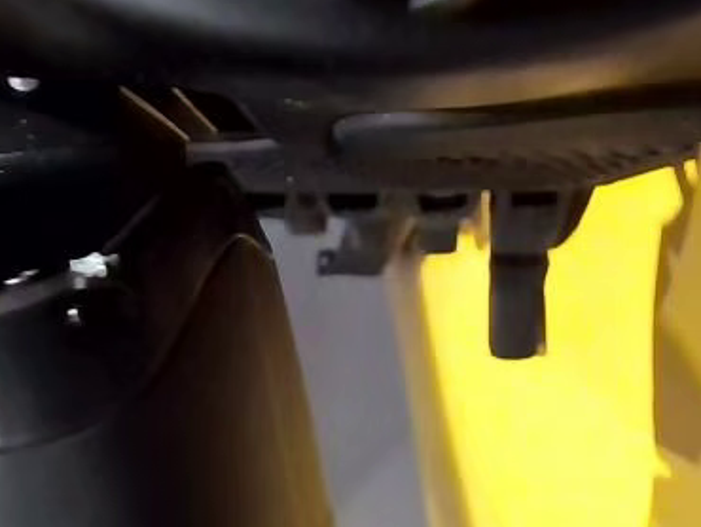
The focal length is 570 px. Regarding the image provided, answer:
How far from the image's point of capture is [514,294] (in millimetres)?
132

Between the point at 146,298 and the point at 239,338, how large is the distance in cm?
1.4

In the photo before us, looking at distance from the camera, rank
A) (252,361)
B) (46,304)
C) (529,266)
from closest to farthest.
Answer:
1. (46,304)
2. (252,361)
3. (529,266)

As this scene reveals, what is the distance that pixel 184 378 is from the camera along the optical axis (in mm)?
51

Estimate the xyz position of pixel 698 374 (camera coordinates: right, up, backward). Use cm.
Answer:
(8.9, -2.8, -14.4)

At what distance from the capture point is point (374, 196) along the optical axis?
0.107 m

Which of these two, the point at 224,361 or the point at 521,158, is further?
the point at 521,158

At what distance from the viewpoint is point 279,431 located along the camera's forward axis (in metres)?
0.075

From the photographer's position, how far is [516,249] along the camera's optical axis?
0.408 feet

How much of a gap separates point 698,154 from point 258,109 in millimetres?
67

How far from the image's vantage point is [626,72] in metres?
0.062

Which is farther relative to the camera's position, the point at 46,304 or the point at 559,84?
the point at 559,84

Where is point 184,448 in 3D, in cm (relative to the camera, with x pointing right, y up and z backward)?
(-1.5, -1.7, -5.1)

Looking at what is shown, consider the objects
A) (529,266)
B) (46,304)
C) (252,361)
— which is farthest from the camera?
(529,266)

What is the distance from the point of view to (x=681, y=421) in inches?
5.78

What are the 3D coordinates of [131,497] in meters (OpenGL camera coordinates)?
(-0.018, -0.020, -0.048)

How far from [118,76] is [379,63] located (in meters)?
0.028

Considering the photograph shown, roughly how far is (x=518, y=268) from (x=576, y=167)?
4.6 centimetres

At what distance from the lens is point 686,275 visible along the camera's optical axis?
0.146m

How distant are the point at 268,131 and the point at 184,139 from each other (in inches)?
0.42

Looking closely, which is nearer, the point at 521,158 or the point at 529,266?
the point at 521,158

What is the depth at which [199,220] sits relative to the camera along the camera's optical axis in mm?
63

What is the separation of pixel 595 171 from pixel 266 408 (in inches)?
2.42
